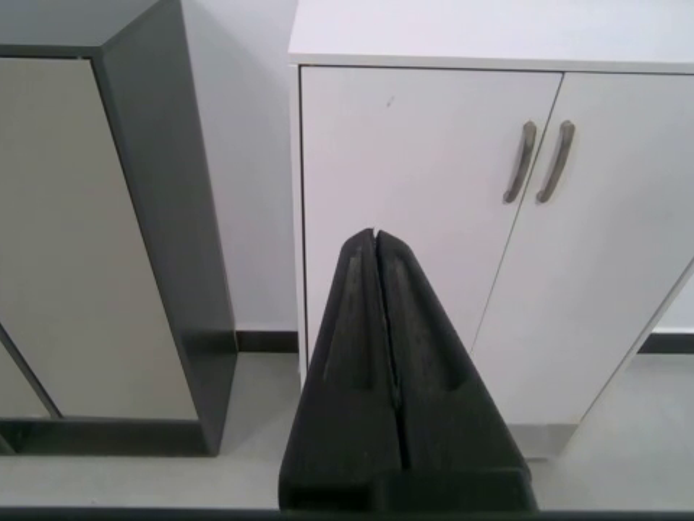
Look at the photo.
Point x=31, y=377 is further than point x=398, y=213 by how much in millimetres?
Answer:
221
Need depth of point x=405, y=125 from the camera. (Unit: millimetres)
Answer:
527
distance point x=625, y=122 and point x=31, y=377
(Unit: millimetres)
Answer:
981
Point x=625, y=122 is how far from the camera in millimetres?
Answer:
533
